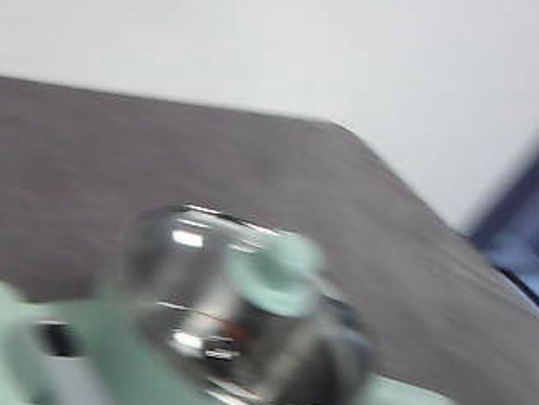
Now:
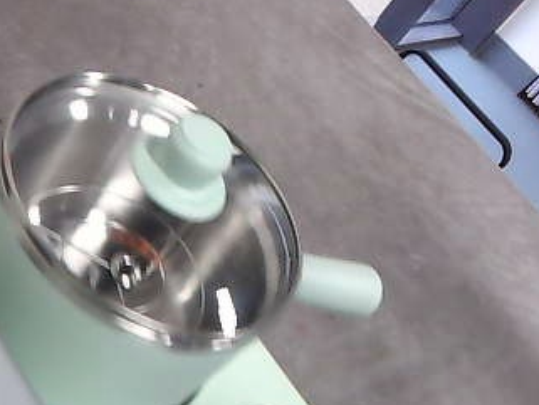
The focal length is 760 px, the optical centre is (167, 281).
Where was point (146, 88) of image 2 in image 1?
[243, 224]
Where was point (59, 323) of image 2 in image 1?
[155, 392]
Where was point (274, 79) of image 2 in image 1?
[354, 259]
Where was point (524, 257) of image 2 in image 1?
out of view
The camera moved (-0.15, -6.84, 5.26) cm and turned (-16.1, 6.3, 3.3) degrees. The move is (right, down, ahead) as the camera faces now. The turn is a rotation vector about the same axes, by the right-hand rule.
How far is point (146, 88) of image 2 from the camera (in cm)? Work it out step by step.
Same point in image 1: (243, 224)
Lens distortion: small
With the camera's turn undone = (243, 224) rotated by (16.1, -6.3, -3.3) degrees = (151, -3)
Parallax in y = -3 - 88 = -91 px
Pixels from centre = -3 - 281 = -284 px
Depth = (focal length · move down - pixels from centre · move ahead) / parallax = (760 · (-6.84) - (-284) · 5.26) / (-91) = (-5198.4 - (-1493.84)) / (-91) = -3704.56 / (-91) = 40.7 cm
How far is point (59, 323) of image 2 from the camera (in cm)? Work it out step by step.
Same point in image 1: (155, 392)
Lens distortion: small
With the camera's turn undone = (155, 392) rotated by (16.1, -6.3, -3.3) degrees = (71, 180)
Parallax in y = 180 - 323 = -143 px
Pixels from centre = 180 - 281 = -101 px
Depth = (focal length · move down - pixels from centre · move ahead) / parallax = (760 · (-6.84) - (-101) · 5.26) / (-143) = (-5198.4 - (-531.26)) / (-143) = -4667.14 / (-143) = 32.6 cm
